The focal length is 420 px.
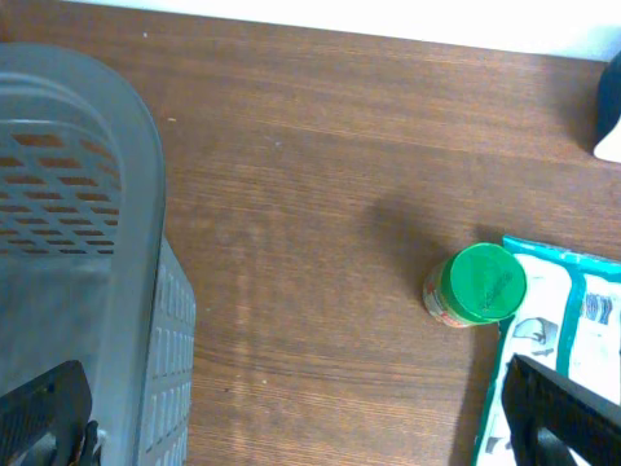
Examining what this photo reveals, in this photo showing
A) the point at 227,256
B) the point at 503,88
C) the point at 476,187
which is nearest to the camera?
the point at 227,256

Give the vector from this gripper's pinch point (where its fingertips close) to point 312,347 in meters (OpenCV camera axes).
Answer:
(0.005, 0.080, 0.323)

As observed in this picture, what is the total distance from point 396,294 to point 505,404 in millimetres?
343

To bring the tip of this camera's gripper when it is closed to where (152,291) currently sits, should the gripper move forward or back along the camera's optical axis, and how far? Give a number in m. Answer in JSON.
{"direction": "forward", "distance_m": 0.060}

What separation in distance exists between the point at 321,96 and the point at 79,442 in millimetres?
467

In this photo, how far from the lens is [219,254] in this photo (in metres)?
0.44

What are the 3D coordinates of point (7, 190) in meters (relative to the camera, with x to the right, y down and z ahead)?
(-0.203, -0.028, 0.272)

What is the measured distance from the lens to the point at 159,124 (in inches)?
19.12

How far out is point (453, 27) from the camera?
51.3 centimetres

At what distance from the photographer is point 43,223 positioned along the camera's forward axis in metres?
0.33

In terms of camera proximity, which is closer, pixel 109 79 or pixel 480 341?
pixel 109 79

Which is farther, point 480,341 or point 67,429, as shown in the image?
point 480,341

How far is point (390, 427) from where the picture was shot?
15.72 inches

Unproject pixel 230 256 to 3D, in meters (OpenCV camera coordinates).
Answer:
(-0.084, 0.025, 0.442)

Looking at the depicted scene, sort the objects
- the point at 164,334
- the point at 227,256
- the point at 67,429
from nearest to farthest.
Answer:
the point at 67,429
the point at 164,334
the point at 227,256

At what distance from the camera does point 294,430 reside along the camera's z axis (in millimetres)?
395

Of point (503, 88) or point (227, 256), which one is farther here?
point (503, 88)

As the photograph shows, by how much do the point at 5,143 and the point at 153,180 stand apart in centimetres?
11.7

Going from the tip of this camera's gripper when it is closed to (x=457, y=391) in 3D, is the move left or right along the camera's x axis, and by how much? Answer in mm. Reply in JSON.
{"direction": "right", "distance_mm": 146}

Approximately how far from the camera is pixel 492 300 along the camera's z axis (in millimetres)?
357

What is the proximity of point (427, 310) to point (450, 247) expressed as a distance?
7.3cm

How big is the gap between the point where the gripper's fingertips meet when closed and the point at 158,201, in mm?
99

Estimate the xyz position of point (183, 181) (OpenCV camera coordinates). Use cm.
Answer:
(-14.2, -5.7, 46.4)

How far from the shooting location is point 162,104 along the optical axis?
0.49 m

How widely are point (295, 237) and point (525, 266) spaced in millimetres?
232

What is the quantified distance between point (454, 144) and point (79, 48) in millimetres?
474

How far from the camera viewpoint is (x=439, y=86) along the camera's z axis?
0.51m
